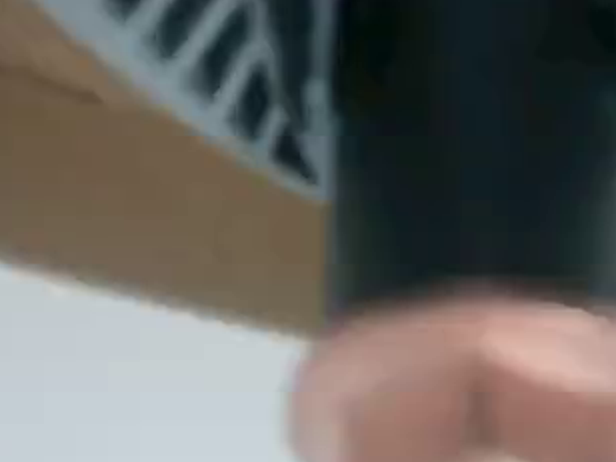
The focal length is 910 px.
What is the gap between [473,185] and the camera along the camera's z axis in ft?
0.33

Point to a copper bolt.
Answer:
[487,451]

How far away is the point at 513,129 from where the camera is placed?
0.10m

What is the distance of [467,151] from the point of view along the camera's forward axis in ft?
0.34

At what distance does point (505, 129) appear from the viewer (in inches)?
4.10

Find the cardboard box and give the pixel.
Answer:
(59, 189)

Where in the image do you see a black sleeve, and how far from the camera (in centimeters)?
(487, 111), 10.5 centimeters
